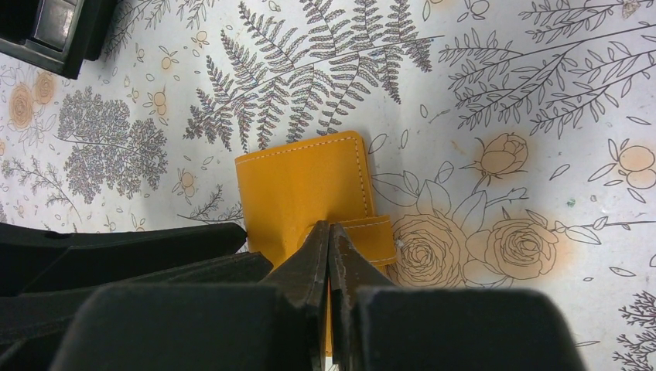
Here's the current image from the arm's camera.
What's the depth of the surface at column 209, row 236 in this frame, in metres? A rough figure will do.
around 0.17 m

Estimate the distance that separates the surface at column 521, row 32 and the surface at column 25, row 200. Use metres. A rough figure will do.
around 0.40 m

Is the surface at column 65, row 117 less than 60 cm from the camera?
yes

